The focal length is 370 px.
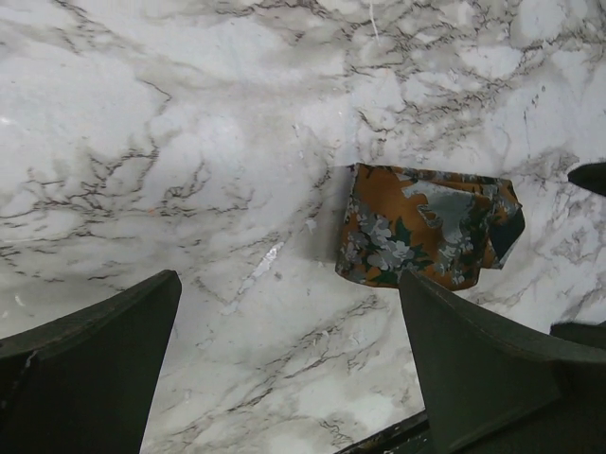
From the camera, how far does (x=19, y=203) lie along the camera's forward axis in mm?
161

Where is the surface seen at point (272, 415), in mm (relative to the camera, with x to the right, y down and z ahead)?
(-22, 122, 244)

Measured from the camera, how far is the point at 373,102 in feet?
0.805

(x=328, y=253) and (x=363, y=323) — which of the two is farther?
(x=363, y=323)

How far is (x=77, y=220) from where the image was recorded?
173 millimetres

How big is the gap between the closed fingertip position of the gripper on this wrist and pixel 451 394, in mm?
72

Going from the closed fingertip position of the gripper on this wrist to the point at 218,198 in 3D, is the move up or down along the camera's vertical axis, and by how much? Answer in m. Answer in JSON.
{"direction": "up", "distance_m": 0.037}

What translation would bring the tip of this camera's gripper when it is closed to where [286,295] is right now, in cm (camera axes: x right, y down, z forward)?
(-0.6, 2.2, 8.6)

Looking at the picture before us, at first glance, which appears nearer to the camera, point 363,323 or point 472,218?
point 472,218

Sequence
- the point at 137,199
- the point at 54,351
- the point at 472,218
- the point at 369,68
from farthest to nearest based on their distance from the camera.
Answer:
the point at 369,68, the point at 472,218, the point at 137,199, the point at 54,351

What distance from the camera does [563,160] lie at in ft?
1.212

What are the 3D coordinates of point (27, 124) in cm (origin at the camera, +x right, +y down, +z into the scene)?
(-12.0, -4.6, 15.8)

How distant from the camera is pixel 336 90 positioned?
0.755ft

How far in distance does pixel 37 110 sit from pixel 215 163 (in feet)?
0.265

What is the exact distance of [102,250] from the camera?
0.180m

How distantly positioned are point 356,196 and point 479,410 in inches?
5.73

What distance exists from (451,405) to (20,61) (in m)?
0.206

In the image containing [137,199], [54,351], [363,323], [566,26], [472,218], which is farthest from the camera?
[566,26]

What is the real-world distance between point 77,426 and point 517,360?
3.70 inches

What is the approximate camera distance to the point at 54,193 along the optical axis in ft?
0.547

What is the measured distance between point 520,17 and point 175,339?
359 mm

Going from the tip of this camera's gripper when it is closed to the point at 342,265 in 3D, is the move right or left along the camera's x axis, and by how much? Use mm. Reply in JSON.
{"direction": "right", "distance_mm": 28}

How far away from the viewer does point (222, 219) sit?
8.15 inches

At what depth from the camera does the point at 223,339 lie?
218 mm

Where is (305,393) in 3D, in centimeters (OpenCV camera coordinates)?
(-0.1, 11.2, 25.4)

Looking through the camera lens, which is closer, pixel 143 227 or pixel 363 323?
pixel 143 227

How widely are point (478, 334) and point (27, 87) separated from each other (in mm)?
193
